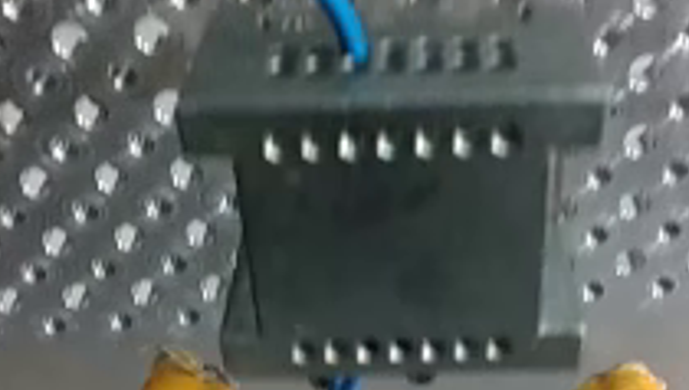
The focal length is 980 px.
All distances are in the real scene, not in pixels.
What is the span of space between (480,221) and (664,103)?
136 millimetres

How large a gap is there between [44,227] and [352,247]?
0.164 m

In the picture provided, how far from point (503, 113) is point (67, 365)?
0.222 metres

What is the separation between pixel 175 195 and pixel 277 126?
15.0 cm

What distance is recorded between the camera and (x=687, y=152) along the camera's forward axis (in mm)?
258

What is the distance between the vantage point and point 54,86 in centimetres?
25.3

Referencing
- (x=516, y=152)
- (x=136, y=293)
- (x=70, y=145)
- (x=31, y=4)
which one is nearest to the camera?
(x=516, y=152)

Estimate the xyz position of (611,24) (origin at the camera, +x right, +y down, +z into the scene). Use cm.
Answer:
(6.5, -4.1, 23.9)

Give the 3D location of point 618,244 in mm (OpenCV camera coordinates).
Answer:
(77, 14, 275)

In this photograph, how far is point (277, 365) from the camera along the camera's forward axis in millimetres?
151

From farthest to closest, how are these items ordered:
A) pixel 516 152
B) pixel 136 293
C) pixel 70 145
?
pixel 136 293 → pixel 70 145 → pixel 516 152

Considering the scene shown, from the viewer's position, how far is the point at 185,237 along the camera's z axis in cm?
27.9

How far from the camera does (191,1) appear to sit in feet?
0.786

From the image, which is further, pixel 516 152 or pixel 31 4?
pixel 31 4

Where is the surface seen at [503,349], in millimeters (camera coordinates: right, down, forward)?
(24, 24, 150)

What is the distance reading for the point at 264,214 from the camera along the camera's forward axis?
0.442 feet

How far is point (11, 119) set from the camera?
0.261 meters

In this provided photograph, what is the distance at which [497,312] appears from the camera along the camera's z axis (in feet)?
0.475

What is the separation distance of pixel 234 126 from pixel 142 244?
0.161 metres

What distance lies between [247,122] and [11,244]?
0.177 metres

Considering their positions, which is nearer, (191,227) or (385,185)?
(385,185)

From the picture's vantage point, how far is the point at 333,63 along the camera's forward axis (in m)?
0.128

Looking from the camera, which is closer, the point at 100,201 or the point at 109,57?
the point at 109,57
